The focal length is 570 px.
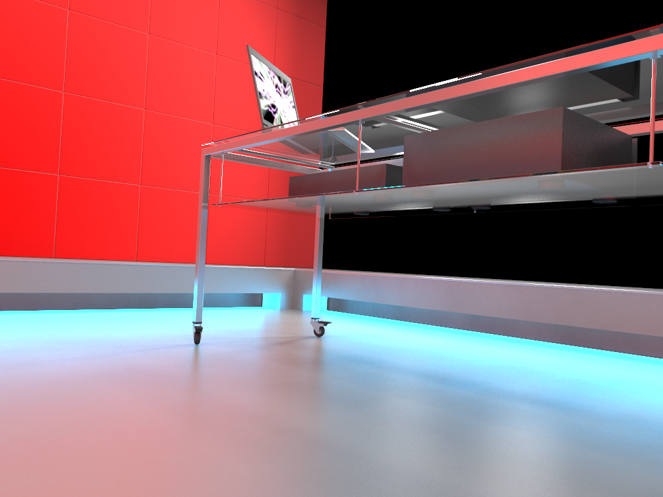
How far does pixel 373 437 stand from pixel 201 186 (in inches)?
48.7

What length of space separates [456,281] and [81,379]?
175 cm

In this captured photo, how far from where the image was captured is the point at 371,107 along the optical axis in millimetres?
1357

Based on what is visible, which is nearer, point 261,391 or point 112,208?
point 261,391

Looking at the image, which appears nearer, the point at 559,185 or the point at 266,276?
the point at 559,185

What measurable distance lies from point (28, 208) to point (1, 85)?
0.70 metres

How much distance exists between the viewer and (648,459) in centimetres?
95

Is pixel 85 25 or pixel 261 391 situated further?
pixel 85 25

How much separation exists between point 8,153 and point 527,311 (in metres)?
2.90

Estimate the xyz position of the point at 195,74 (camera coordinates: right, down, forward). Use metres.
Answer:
(-0.95, -1.22, 4.00)

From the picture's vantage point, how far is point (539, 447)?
99cm

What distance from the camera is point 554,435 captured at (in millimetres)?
1062

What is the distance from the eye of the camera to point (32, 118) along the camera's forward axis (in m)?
3.33

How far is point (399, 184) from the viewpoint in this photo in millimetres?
1563

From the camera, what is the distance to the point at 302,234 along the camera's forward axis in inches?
182

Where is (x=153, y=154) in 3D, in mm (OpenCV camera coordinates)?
(-1183, -620, 3808)

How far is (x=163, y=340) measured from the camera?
2029 millimetres

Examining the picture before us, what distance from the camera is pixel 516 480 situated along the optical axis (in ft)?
2.71

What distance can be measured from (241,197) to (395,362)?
271 centimetres

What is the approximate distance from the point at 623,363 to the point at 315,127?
136 cm

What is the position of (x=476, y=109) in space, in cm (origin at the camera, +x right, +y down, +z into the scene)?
(35, -33, 138)

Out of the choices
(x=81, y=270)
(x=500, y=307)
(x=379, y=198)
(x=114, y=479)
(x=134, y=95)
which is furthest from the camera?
(x=134, y=95)

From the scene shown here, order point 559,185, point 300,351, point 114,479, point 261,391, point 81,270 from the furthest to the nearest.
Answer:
1. point 81,270
2. point 300,351
3. point 261,391
4. point 559,185
5. point 114,479
